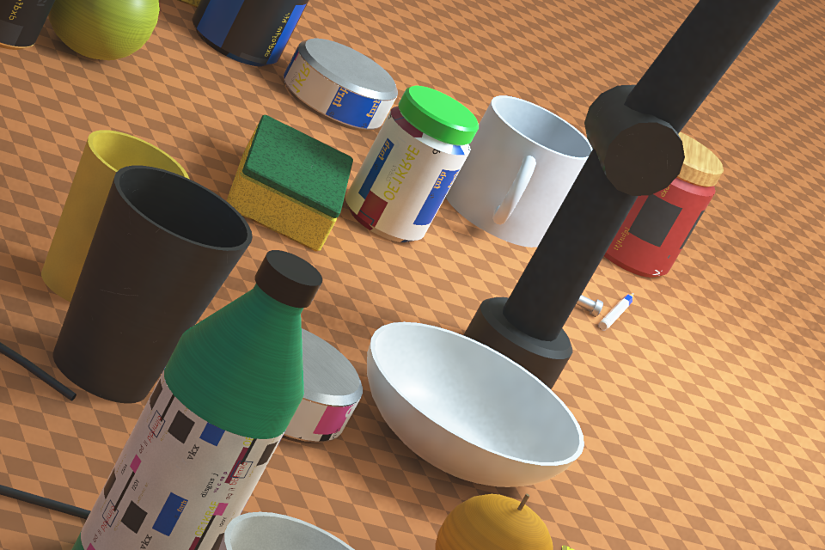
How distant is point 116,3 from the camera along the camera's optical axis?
1942 mm

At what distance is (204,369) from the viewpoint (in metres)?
1.322

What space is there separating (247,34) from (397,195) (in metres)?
0.243

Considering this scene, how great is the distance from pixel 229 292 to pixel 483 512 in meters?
0.301

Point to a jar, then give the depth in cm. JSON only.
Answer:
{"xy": [412, 164], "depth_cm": 192.5}

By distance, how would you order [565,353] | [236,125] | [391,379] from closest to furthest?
1. [391,379]
2. [565,353]
3. [236,125]

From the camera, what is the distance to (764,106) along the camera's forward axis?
2709 mm

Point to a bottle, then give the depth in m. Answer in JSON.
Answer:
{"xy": [210, 420], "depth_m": 1.325}

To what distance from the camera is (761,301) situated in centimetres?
221.5

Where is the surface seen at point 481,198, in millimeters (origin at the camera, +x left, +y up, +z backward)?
(-51, 56, -2054)

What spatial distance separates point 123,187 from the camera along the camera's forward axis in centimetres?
155.0

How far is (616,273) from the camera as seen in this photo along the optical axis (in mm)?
2112

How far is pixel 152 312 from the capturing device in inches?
59.96

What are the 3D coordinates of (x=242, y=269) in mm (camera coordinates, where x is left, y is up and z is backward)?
(110, 4, -1793)

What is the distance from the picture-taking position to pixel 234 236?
5.119ft

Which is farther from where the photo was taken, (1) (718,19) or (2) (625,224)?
(2) (625,224)

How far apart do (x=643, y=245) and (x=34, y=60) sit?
0.491 m

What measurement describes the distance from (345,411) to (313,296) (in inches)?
11.92

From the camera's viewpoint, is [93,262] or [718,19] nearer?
[93,262]
